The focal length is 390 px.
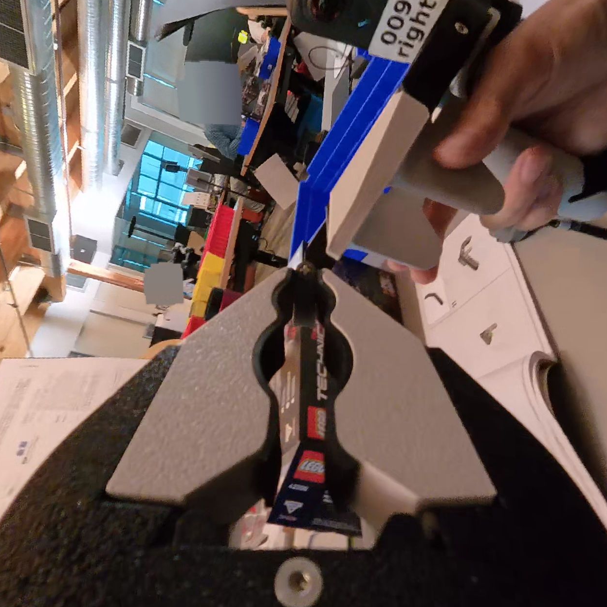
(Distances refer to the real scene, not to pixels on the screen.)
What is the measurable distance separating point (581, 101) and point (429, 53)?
89 millimetres

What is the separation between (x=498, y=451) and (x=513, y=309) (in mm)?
307

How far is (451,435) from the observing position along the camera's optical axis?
7.4 cm

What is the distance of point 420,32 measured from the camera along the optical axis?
21.9 cm

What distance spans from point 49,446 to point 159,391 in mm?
514

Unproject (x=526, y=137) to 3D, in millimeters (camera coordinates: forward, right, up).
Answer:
(192, 107, 79)

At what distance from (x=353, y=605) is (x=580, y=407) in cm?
28.8

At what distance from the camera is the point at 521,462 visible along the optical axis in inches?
2.71

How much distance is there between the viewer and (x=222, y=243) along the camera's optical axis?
7.590 feet

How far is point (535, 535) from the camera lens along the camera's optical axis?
0.058m

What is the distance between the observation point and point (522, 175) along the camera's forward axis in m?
0.178

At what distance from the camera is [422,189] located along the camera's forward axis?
149mm

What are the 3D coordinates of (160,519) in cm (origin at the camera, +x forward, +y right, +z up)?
(6.0, -2.2, -3.4)

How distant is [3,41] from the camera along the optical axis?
326.8cm

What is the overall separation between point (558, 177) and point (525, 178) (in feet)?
0.079

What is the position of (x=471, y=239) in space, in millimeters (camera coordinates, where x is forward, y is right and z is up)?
(417, 177, 66)

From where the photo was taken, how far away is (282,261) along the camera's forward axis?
2.647 metres
